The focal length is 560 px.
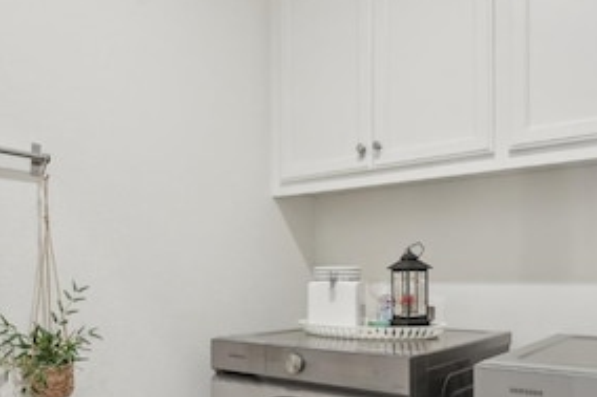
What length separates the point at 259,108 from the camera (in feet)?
6.95

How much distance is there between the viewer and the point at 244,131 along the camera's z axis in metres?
2.05

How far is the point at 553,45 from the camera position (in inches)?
61.5

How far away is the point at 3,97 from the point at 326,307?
1.05m

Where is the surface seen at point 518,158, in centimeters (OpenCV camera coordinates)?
(62, -10, 160)

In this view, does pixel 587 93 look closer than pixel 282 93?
Yes

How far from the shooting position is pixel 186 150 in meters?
1.81

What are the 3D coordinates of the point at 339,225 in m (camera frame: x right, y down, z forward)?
(0.17, 0.12, 2.30)

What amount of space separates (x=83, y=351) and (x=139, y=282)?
26cm

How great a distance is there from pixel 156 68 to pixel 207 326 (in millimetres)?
830

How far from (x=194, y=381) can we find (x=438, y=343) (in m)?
0.80

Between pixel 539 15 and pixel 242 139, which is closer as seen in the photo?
pixel 539 15

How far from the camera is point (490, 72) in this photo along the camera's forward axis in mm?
1657

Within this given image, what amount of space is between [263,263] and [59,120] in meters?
0.88

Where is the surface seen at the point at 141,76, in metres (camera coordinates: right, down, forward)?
(-0.46, -0.35, 1.70)

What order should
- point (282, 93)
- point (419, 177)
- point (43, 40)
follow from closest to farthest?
point (43, 40), point (419, 177), point (282, 93)

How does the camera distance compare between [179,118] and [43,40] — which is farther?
[179,118]

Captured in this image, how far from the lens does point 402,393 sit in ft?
3.99

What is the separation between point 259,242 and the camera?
6.75 ft

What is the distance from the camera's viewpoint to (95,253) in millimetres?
1519

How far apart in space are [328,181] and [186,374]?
2.70 ft

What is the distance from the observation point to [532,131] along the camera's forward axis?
1.57 metres

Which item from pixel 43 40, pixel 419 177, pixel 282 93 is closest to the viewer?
pixel 43 40
